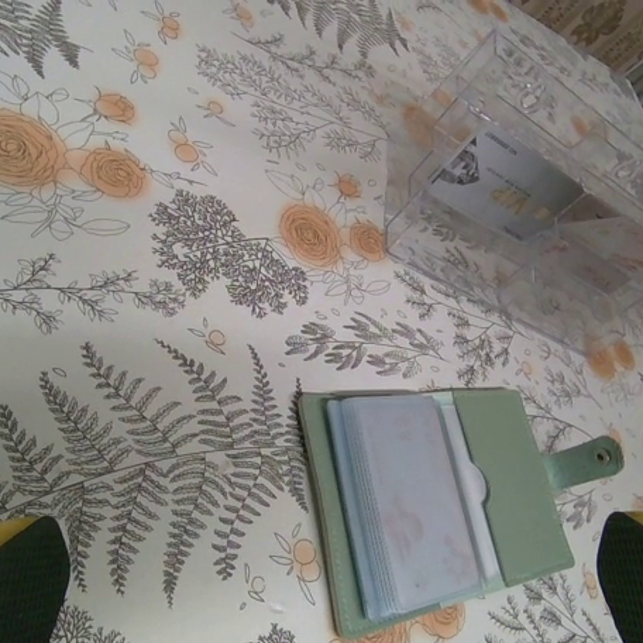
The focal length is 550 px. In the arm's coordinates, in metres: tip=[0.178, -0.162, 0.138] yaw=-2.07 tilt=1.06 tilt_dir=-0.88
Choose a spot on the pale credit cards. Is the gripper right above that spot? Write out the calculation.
Pale credit cards: pixel (408, 516)
Where the gripper would land: (126, 587)
Gap right in the picture: about 0.119 m
Gap up in the picture: about 0.033 m
Picture right, in the arm's axes = (cos(yaw), sin(yaw)) = (cos(-2.07), sin(-2.07)) = (-0.479, -0.878)
Picture up, in the arm's axes = (-sin(yaw), cos(yaw)) = (0.878, -0.479)
Move = gap right * picture right + gap up * picture up = 0.119 * (-0.479, -0.878) + 0.033 * (0.878, -0.479) = (-0.028, -0.120) m
New position = tip + move = (0.178, -0.162) + (-0.028, -0.120) = (0.150, -0.282) m
Distance to move = sqrt((-0.028)^2 + (-0.120)^2) = 0.123 m
Lined up (within 0.02 m)? 0.123 >= 0.02, so no
